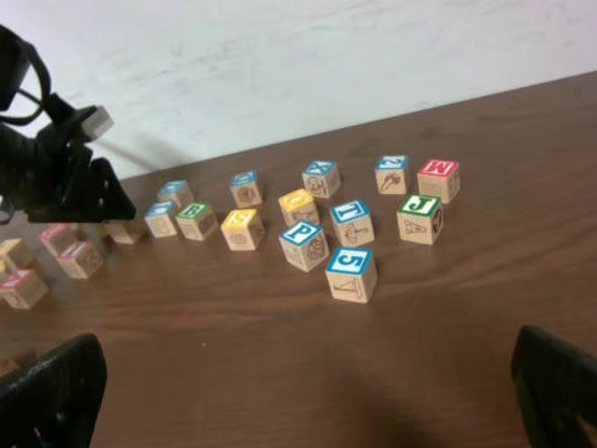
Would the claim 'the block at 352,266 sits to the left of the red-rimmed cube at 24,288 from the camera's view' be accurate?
no

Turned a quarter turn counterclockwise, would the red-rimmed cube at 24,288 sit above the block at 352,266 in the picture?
no

